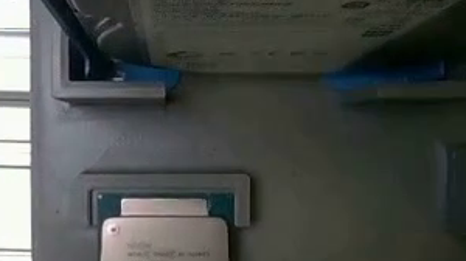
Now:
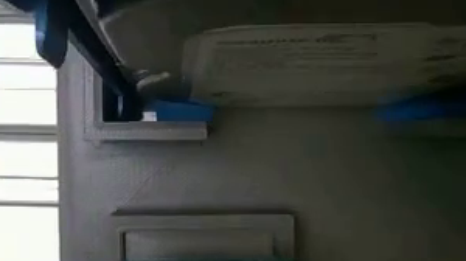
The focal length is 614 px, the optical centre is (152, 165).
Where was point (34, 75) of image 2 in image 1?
[11, 44]
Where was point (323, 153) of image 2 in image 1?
[279, 119]
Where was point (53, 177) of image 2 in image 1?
[27, 141]
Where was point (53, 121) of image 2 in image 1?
[27, 87]
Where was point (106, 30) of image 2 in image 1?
out of view
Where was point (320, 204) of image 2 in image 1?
[276, 166]
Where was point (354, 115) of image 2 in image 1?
[308, 84]
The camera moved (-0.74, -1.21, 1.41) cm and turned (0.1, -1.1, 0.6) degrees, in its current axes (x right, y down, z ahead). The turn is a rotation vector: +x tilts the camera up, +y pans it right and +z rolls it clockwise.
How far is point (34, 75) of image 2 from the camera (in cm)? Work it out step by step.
Same point in image 1: (11, 44)
Lens distortion: small
Corrected for the turn = (11, 44) rotated by (-0.1, 1.1, -0.6) degrees = (22, 47)
Shift in y = 47 - 75 = -28 px
Pixels from centre = 47 - 165 = -118 px
Depth = (focal length × move down - pixels from centre × move ahead) / shift = (614 × (-1.21) - (-118) × 1.41) / (-28) = (-742.94 - (-166.38)) / (-28) = -576.56 / (-28) = 20.6 cm
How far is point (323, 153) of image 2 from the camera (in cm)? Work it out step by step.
Same point in image 1: (279, 119)
Lens distortion: small
Corrected for the turn = (279, 119) rotated by (-0.1, 1.1, -0.6) degrees = (291, 118)
Shift in y = 118 - 153 = -35 px
Pixels from centre = 118 - 165 = -47 px
Depth = (focal length × move down - pixels from centre × move ahead) / shift = (614 × (-1.21) - (-47) × 1.41) / (-35) = (-742.94 - (-66.27)) / (-35) = -676.67 / (-35) = 19.3 cm
